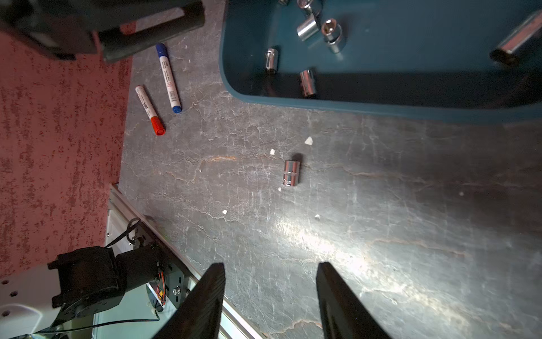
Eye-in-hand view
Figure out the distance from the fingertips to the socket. 4.7 in
